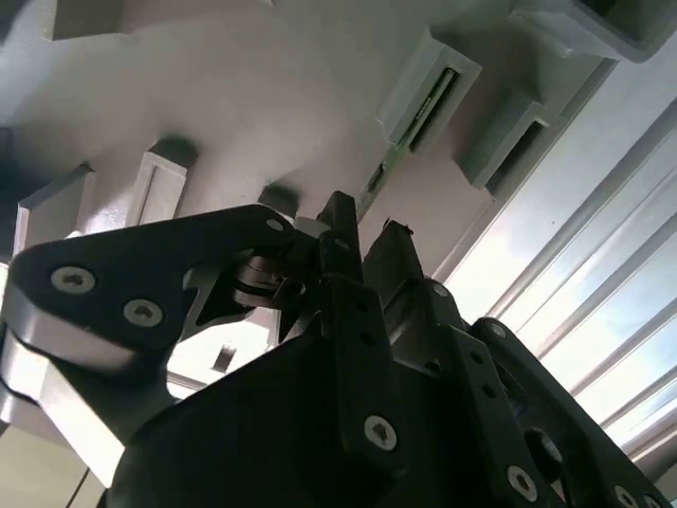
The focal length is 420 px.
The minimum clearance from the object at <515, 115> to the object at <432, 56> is 2.0 cm.
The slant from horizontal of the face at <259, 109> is 0°.
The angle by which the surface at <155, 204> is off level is 4°.
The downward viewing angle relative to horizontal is 58°.
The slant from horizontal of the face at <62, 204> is 88°.
